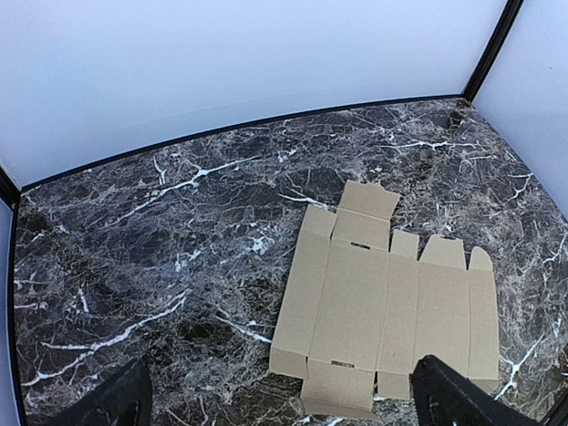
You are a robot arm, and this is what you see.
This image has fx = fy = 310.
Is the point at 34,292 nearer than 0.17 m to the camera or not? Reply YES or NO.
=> NO
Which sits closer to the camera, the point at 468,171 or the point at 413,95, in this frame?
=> The point at 468,171
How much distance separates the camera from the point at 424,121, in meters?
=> 0.653 m
